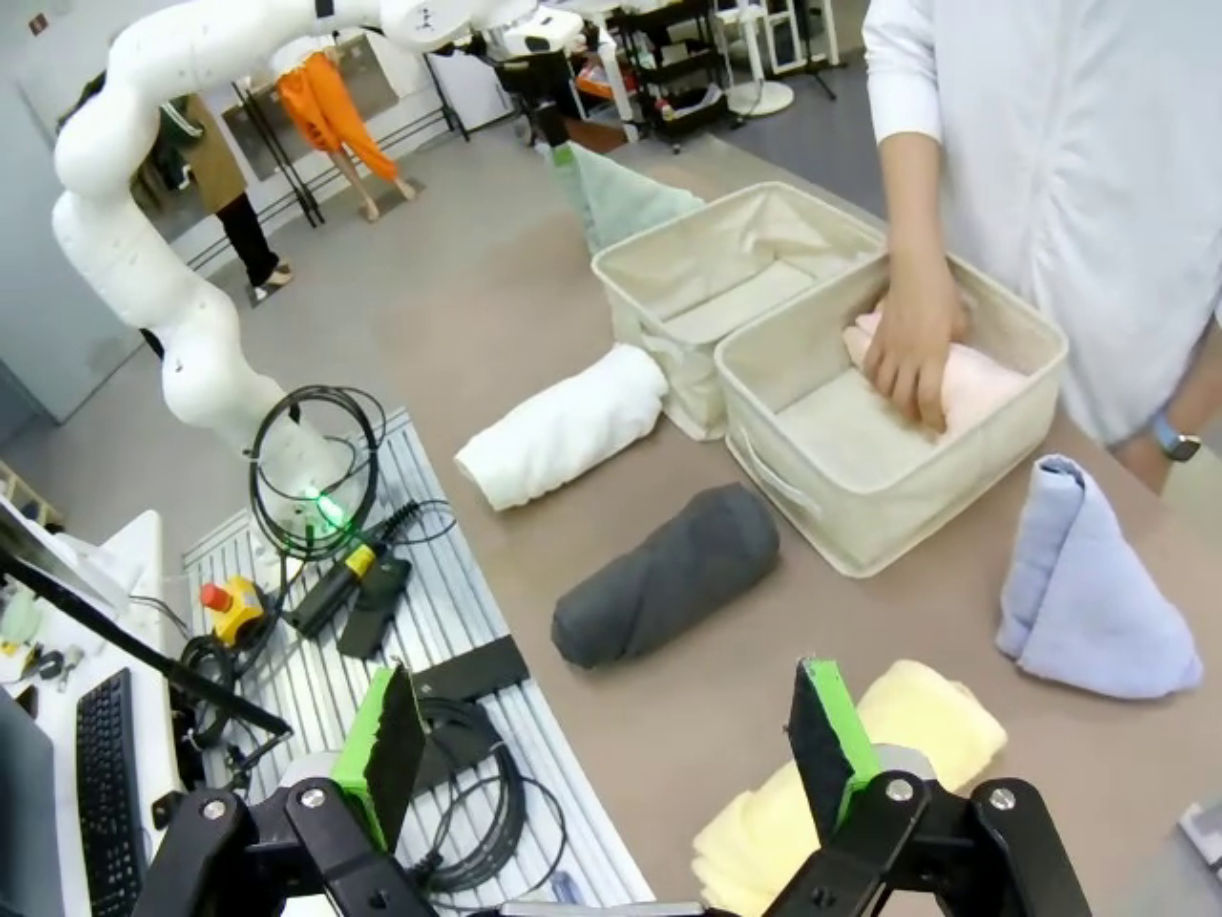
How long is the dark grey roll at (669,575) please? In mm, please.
215 mm

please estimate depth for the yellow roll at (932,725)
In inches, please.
17.2 in

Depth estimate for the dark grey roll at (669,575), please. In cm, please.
56.6 cm

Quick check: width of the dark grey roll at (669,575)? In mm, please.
85 mm

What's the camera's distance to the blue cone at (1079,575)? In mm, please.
411 mm

